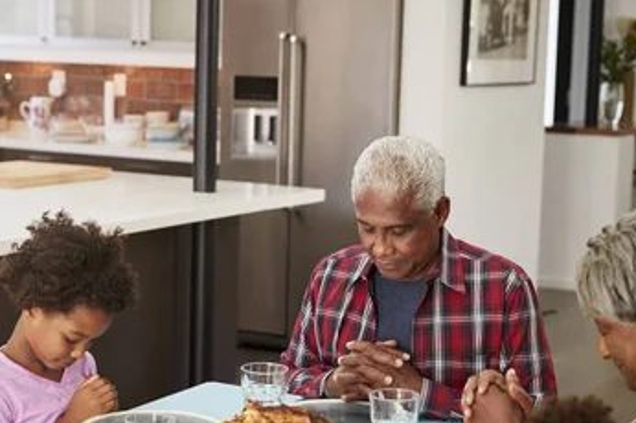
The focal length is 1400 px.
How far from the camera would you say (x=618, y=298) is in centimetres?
209

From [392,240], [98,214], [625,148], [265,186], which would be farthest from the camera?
[625,148]

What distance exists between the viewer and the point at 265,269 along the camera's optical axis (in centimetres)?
682

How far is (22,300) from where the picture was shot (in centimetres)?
262

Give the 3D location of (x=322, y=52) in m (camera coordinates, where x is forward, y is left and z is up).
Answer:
(6.55, -0.02, 0.74)

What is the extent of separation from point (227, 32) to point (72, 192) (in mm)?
2010

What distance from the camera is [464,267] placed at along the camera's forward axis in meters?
3.00

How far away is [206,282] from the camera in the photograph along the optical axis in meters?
4.98

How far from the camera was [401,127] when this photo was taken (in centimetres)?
659

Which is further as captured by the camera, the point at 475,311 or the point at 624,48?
the point at 624,48

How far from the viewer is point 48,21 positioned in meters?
7.98

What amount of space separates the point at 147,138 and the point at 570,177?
270 cm

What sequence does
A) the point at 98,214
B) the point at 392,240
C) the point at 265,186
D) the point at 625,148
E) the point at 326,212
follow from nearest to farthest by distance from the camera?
1. the point at 392,240
2. the point at 98,214
3. the point at 265,186
4. the point at 326,212
5. the point at 625,148

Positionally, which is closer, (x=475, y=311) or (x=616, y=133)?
(x=475, y=311)

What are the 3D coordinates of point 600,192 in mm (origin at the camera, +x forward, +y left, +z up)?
(8552, -1723, 118)

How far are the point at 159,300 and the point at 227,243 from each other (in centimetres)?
38

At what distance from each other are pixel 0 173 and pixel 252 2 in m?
2.00

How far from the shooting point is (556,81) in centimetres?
1018

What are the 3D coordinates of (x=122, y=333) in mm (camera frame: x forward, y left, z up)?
(4700, 654, -409)

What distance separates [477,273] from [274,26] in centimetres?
381

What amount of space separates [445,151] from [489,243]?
0.75m

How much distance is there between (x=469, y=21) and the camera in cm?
660

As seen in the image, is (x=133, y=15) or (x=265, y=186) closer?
(x=265, y=186)
